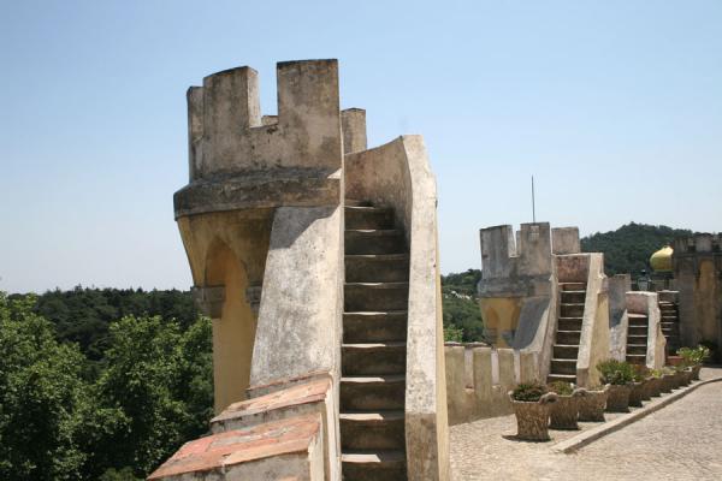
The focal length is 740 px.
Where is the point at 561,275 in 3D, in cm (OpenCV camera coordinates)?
(443, 79, 1647)

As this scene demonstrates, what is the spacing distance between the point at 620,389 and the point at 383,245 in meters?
7.75

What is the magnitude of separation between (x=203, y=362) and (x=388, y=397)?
97.3 feet

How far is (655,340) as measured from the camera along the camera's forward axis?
20.8 m

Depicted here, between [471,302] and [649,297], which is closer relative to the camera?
[649,297]

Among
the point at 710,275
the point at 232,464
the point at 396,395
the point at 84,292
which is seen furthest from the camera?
the point at 84,292

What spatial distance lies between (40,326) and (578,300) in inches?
828

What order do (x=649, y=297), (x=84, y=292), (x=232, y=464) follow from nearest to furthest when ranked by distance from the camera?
1. (x=232, y=464)
2. (x=649, y=297)
3. (x=84, y=292)

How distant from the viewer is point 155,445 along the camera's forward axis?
94.4 feet

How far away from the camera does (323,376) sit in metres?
4.72

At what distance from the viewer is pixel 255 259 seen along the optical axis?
21.1 ft

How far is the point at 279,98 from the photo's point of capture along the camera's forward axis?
6332mm

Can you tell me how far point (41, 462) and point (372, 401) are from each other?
21.8 meters

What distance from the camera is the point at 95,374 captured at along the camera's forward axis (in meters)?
38.7

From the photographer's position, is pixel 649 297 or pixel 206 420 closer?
pixel 649 297

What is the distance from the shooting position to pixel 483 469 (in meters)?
8.03

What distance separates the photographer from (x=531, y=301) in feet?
51.1

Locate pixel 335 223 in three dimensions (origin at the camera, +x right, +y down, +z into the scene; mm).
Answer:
(-212, -143, 6098)

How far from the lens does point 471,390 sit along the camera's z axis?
37.5 feet

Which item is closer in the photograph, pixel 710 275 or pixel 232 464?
pixel 232 464

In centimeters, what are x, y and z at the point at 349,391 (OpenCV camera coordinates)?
(-8, 112, 550)

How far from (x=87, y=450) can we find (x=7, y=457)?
445 cm

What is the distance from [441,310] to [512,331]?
10.4 meters
